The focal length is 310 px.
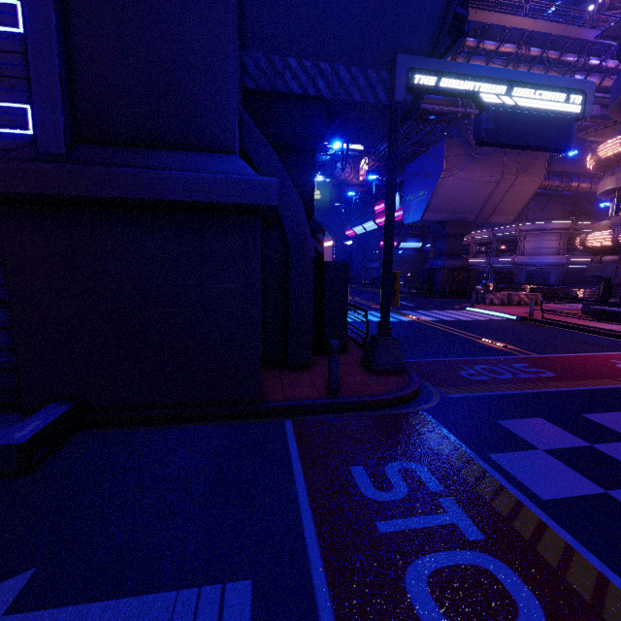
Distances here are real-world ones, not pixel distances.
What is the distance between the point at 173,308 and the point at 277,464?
3031 mm

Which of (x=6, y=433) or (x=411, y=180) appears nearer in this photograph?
(x=6, y=433)

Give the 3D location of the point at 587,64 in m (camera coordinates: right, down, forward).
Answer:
(20.39, -18.11, 22.86)

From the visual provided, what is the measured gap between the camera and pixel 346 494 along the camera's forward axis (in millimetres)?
3730

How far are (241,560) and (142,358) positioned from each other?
3.63 m

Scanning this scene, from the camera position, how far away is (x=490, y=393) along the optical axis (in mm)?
6887

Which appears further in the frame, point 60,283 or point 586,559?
point 60,283

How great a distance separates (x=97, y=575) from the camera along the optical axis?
106 inches

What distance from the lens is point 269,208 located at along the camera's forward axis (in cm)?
510

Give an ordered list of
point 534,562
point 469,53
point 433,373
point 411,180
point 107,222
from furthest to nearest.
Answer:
point 411,180 → point 469,53 → point 433,373 → point 107,222 → point 534,562

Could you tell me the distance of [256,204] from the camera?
501 centimetres

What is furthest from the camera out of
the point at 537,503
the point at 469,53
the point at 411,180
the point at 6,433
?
the point at 411,180

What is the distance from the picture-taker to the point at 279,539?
10.2 feet

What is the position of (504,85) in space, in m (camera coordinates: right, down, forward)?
(4.64, -5.38, 7.44)

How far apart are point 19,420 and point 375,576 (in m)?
5.70

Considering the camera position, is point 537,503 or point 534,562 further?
point 537,503

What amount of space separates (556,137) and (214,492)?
1060 centimetres

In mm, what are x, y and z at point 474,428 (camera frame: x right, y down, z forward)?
(2831, 2029, 5344)

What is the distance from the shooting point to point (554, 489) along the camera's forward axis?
387 centimetres

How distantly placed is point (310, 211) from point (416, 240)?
56262mm

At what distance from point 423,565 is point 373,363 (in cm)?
488

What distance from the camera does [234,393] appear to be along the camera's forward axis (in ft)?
18.6

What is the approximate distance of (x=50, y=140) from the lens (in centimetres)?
479
